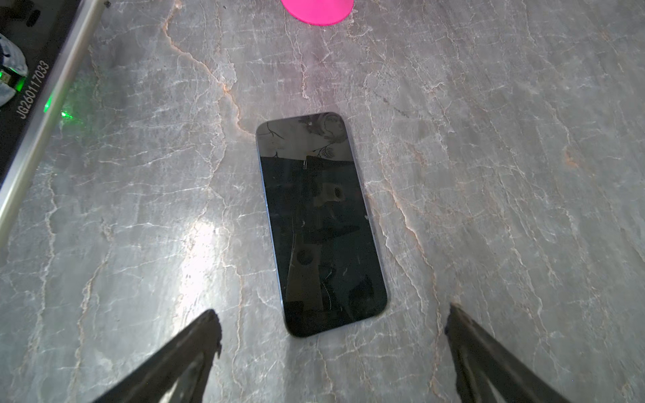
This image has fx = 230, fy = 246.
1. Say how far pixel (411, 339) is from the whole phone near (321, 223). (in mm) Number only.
97
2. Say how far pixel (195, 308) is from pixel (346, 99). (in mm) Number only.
189
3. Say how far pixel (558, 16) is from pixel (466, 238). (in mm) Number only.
294
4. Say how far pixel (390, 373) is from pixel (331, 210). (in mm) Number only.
109
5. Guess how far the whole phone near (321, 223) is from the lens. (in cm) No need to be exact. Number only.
17
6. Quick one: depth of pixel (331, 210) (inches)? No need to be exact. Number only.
7
